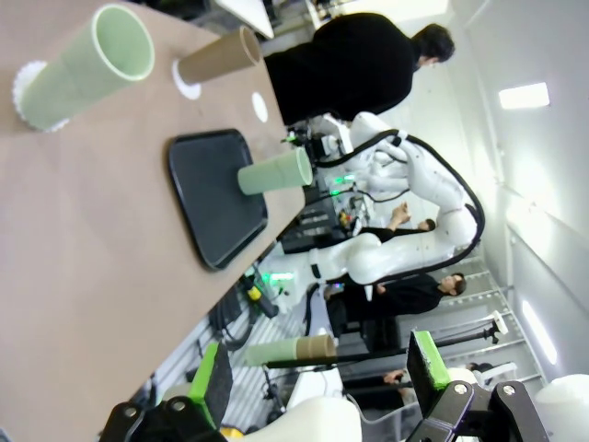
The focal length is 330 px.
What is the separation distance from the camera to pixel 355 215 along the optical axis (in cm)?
282.1

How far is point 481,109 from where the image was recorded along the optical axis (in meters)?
3.656

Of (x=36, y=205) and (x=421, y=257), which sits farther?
(x=421, y=257)

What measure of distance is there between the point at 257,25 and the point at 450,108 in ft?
14.008

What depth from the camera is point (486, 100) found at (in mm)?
3437

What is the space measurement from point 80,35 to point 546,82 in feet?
10.430

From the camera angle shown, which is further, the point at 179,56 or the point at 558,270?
the point at 558,270

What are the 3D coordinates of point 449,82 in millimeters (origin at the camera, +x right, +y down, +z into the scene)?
(2371, -2187, 4407)

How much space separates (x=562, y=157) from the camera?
7.052 feet

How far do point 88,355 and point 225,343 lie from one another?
537 mm

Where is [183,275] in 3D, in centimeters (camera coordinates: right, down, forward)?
(-18.3, 8.2, 53.5)

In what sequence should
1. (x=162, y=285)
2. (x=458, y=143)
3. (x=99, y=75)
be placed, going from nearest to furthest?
1. (x=99, y=75)
2. (x=162, y=285)
3. (x=458, y=143)

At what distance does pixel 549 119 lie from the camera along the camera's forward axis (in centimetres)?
220.7

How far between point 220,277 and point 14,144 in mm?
446

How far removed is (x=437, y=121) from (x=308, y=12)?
8.372ft

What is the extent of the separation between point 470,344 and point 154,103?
12.624ft

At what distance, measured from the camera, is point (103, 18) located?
0.253 m

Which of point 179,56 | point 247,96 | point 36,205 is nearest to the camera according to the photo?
point 36,205

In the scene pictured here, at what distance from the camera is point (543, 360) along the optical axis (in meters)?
2.525

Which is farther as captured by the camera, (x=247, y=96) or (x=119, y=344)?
(x=247, y=96)

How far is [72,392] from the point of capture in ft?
0.939

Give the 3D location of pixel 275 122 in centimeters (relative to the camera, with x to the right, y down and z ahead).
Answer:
(-6.3, -36.3, 114.4)

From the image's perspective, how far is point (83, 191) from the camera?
1.213 feet
